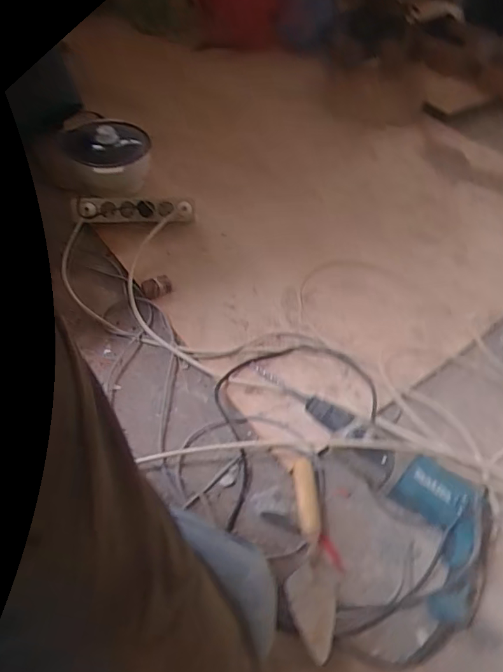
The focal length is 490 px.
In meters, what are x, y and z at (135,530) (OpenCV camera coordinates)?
(-0.081, 0.136, 0.345)

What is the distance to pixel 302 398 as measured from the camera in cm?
88.8

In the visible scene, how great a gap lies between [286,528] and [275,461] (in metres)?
0.11

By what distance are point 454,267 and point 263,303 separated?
0.46 metres

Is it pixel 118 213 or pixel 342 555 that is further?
pixel 118 213

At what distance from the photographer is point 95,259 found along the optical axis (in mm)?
1102

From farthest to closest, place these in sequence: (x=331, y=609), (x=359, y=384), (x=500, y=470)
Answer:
(x=359, y=384) → (x=500, y=470) → (x=331, y=609)

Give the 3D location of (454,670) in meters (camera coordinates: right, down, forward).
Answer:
(0.280, 0.462, 0.680)

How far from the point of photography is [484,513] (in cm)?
76.6

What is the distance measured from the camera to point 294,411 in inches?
34.73

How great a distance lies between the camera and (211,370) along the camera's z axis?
36.46 inches

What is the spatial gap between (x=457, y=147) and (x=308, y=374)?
3.376 feet

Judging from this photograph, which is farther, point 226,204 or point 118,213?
point 226,204

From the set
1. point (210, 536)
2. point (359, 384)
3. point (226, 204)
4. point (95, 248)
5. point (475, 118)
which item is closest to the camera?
point (210, 536)

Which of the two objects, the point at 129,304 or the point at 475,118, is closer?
the point at 129,304

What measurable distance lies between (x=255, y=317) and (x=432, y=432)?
1.331 feet

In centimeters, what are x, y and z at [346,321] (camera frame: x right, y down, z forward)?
(19.9, -3.0, 103.4)

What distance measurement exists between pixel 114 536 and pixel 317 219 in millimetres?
1084

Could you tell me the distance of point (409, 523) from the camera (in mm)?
802

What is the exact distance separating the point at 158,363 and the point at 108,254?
333mm

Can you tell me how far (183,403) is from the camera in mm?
894

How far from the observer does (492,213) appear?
52.34 inches

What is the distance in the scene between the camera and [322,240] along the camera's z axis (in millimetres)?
1231
